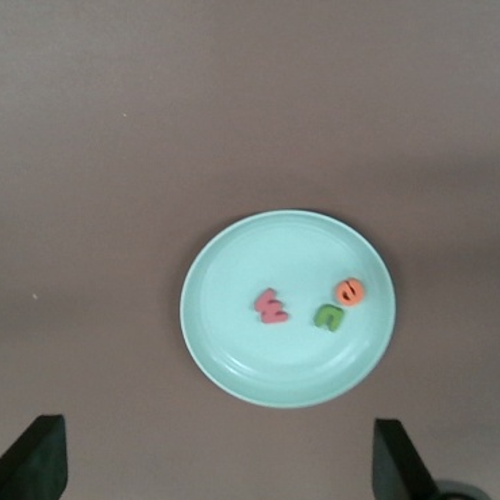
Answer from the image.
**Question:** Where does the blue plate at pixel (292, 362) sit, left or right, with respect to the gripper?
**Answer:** right

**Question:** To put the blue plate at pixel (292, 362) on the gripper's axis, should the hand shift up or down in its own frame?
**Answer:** down

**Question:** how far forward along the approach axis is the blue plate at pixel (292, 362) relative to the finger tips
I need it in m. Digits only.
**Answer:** 0.347

